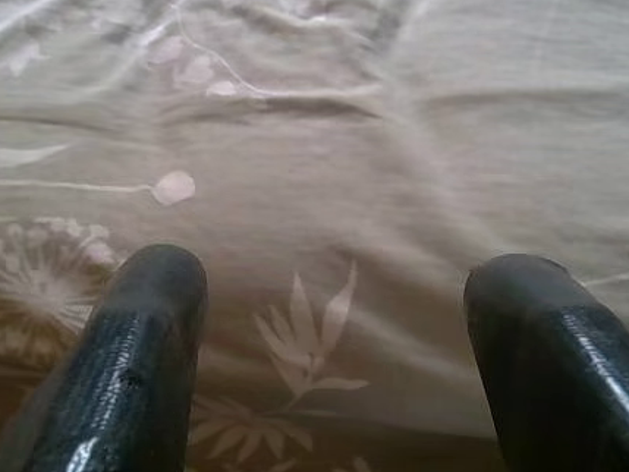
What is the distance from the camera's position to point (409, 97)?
32.2 cm

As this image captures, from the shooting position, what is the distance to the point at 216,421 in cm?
33.1

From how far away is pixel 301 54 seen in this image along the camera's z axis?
13.37 inches

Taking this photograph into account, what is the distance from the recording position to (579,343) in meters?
0.07

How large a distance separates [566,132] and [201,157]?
18.8cm

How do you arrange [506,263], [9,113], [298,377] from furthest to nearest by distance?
[9,113] → [298,377] → [506,263]

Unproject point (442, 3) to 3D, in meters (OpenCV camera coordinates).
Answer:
(0.075, -0.138, 0.356)

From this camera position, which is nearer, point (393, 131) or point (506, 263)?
point (506, 263)

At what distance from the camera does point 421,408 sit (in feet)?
0.94

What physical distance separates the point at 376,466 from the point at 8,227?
0.25 meters

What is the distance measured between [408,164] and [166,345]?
246 millimetres

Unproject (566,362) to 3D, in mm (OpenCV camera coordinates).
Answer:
(29, 15, 69)

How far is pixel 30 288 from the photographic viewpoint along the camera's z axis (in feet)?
0.94

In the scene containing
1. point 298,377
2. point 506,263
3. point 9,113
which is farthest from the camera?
point 9,113

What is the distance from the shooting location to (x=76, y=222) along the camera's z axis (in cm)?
29.4

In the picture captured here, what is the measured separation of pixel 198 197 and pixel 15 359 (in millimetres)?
125

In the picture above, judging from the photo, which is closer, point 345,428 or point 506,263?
point 506,263

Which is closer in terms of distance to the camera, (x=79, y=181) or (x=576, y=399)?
(x=576, y=399)

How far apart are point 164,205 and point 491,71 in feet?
0.63

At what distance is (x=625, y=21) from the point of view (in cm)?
34.4

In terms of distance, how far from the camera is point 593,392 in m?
0.06

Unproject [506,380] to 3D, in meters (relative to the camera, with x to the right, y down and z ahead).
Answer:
(0.028, 0.021, 0.088)
